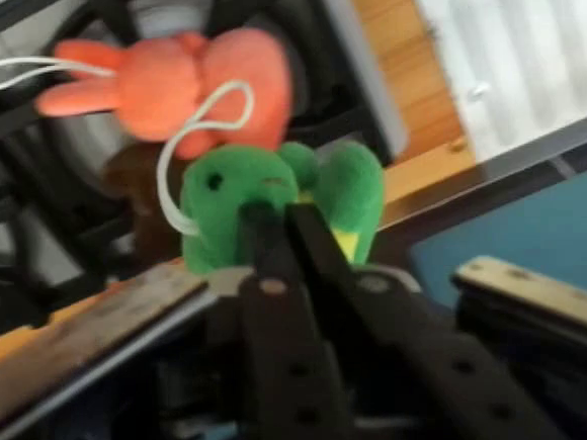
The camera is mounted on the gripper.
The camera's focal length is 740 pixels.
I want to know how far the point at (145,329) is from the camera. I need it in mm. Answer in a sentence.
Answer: The camera sees the point at (145,329) at a depth of 107 mm.
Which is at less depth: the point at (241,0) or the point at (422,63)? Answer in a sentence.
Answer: Of the point at (241,0) and the point at (422,63), the camera is closer to the point at (241,0).
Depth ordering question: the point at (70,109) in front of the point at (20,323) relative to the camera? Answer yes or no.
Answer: Yes.
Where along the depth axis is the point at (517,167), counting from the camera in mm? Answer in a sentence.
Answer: The camera depth at the point at (517,167) is 371 mm.
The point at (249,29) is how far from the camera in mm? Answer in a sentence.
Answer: Looking through the camera, the point at (249,29) is about 267 mm away.
